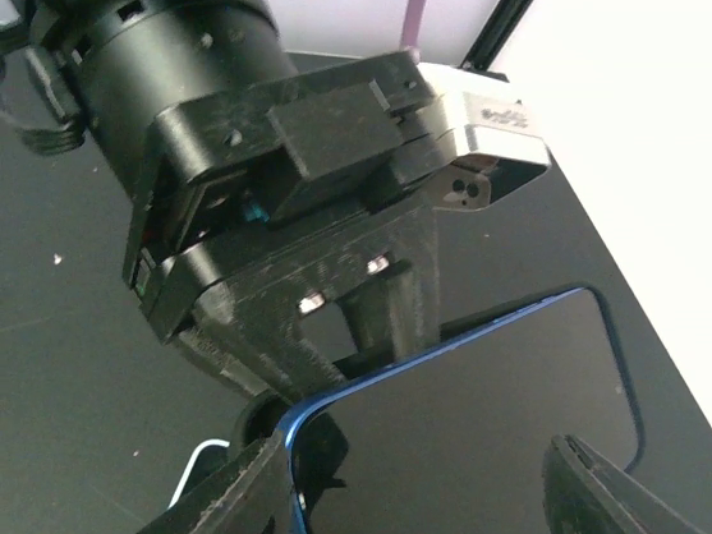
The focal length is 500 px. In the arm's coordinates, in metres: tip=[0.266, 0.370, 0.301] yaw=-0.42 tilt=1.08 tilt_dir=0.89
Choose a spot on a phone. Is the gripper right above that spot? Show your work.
Phone: at (416, 460)
Where the gripper would land: (378, 483)
Error right in the picture ≈ 0.011 m
Error up in the picture ≈ 0.006 m
Picture right, in the arm's axes = (cos(yaw), sin(yaw)) = (cos(-0.42), sin(-0.42)) = (0.913, -0.408)
Picture up, in the arm's axes = (-sin(yaw), cos(yaw)) = (0.408, 0.913)
Move = error right · picture right + error up · picture up = 0.011 · (0.913, -0.408) + 0.006 · (0.408, 0.913) = (0.012, 0.001) m
Target = tip + move = (0.266, 0.370) + (0.012, 0.001) = (0.278, 0.371) m
Distance to move = √(0.012² + 0.001²) = 0.012 m
Lined up (within 0.02 m)? 0.012 < 0.02, so yes
